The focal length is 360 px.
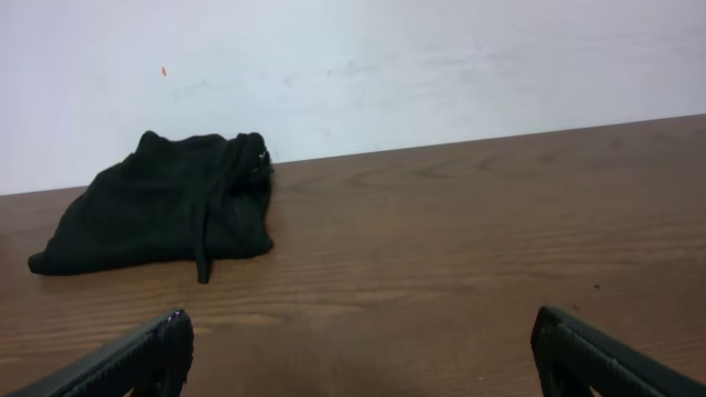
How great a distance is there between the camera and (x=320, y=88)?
1.859 ft

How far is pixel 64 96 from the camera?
53.0 centimetres

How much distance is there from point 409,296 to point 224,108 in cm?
41.7

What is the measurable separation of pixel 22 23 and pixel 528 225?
27.93 inches

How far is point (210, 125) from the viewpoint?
1.885ft

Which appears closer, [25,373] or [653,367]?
[653,367]

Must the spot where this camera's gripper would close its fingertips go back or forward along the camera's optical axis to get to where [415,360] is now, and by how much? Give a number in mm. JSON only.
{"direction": "forward", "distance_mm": 180}

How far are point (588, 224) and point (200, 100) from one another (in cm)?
56.1

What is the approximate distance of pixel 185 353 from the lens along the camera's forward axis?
0.09m

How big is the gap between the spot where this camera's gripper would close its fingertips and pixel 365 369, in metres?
0.20

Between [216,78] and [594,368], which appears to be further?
[216,78]

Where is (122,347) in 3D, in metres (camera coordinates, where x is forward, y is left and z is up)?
(0.069, 0.045, -0.029)

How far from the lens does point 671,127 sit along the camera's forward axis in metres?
0.64

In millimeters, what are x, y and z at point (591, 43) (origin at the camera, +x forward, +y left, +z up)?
(579, -386, 255)

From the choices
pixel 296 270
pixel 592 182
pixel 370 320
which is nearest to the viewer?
pixel 370 320

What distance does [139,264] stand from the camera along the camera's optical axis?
0.40m

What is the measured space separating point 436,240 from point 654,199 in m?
0.29

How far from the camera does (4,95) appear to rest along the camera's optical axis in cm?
52.0

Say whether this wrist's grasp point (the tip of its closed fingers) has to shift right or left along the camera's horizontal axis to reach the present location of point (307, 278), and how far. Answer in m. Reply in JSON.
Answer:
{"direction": "left", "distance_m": 0.049}

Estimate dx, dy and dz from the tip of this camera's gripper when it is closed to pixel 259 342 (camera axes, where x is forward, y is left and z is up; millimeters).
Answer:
(205, 80, -87)

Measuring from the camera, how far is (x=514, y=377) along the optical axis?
257 mm

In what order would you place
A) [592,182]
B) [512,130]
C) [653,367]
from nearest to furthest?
[653,367], [592,182], [512,130]

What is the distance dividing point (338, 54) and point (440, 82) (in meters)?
0.17

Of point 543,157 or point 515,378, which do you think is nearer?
point 515,378

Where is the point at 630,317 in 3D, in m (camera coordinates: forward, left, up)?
(0.294, -0.228, -0.098)

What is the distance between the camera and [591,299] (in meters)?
0.31

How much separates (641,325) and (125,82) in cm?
68.4
